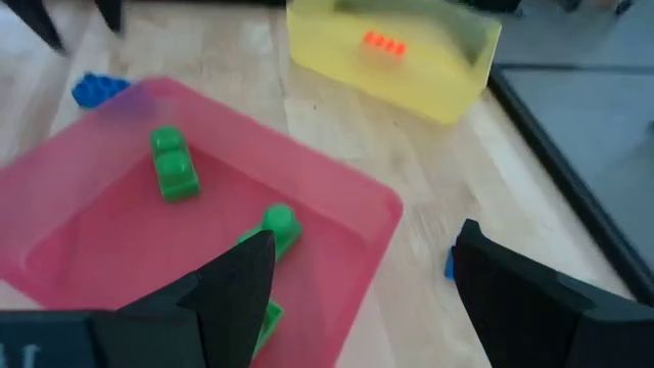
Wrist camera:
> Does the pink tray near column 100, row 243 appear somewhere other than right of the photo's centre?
yes
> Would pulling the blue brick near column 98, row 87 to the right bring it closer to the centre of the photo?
yes
